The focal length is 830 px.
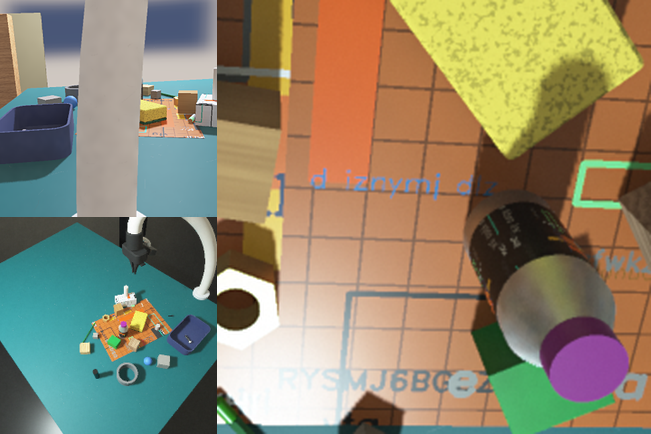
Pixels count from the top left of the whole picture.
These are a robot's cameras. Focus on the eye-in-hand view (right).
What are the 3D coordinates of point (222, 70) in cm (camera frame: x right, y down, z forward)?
(-9.3, -6.4, 35.8)

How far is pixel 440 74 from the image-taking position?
377 millimetres

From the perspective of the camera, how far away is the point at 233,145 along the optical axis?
12.54 inches

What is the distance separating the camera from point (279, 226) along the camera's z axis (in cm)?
39.5

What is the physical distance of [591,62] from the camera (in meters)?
0.35

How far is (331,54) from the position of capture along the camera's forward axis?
0.36 m

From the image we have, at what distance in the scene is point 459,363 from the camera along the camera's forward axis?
1.464 ft

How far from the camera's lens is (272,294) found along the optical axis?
0.39 meters

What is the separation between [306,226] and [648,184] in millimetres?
167

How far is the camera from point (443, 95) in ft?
1.25

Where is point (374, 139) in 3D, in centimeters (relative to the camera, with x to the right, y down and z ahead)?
(-2.8, -3.6, 38.4)
